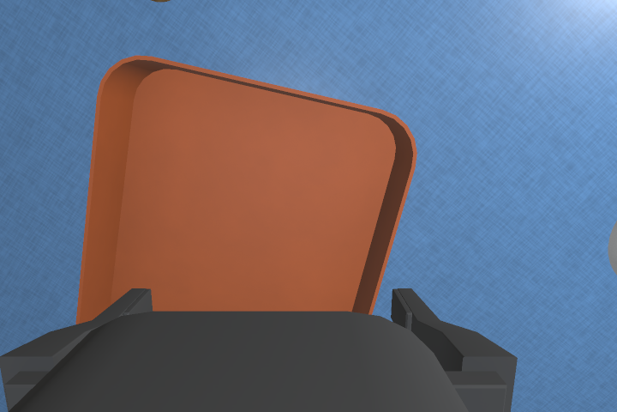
does the gripper need to shift right to line up with the bin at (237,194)
Reply YES or NO.

NO

Which side of the fingers is the surface at (600,15) on, and how far over, in centimetres?

22.6 cm to the right

Tell me whether the bin is above or below the gripper axis in the wrist view, and how far. Use centimetres.

1.2 cm up

